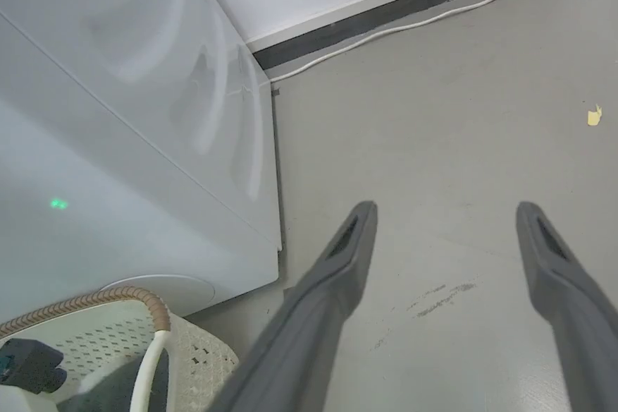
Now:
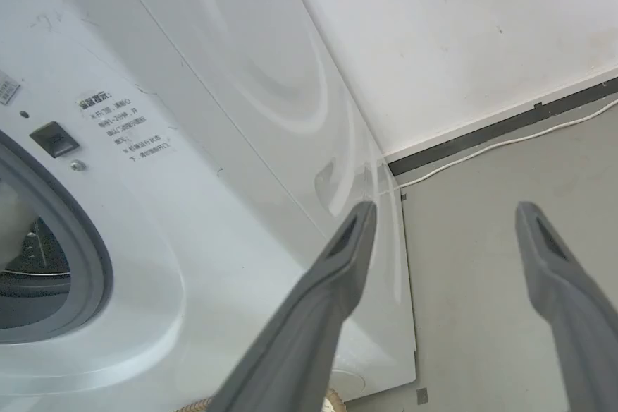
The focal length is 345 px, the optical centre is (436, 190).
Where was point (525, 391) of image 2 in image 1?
[397, 277]
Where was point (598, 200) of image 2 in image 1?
[484, 87]
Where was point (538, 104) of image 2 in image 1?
out of view
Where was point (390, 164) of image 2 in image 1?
[255, 54]
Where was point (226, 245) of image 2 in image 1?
out of view
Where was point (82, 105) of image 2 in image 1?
out of view
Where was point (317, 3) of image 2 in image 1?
out of view
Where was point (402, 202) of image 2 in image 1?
[273, 99]
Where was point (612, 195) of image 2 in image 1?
[498, 83]
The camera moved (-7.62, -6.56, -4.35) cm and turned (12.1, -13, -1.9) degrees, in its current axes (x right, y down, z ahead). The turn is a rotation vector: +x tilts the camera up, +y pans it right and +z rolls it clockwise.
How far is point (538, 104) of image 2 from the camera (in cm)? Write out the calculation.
Same point in image 1: out of view, so can't triangulate
Depth ≈ 82.6 cm
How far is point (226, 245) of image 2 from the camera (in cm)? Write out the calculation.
Same point in image 1: out of view, so can't triangulate
Depth ≈ 27.8 cm
